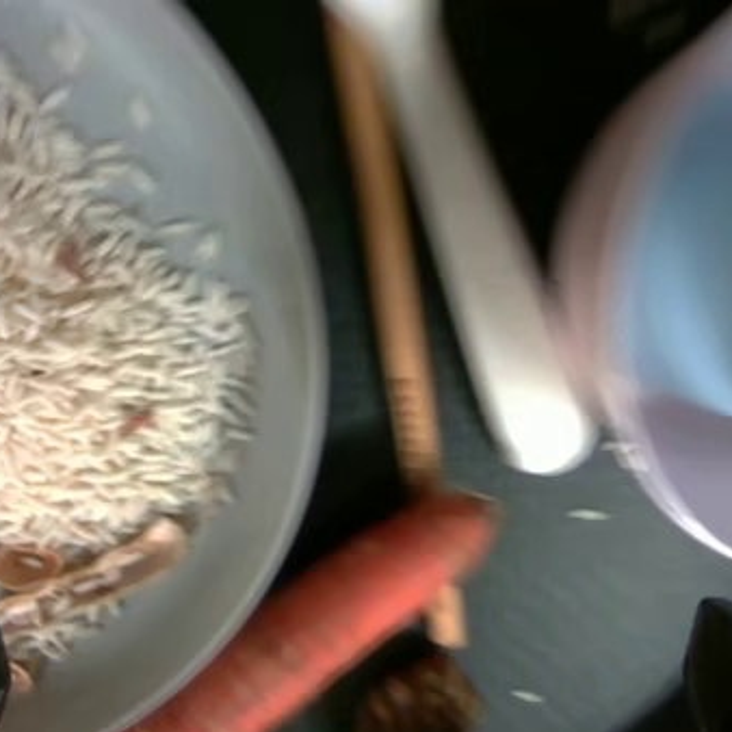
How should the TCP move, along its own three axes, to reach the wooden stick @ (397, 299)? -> right: 1.0 centimetres, then up: 2.2 centimetres, then forward: 7.6 centimetres
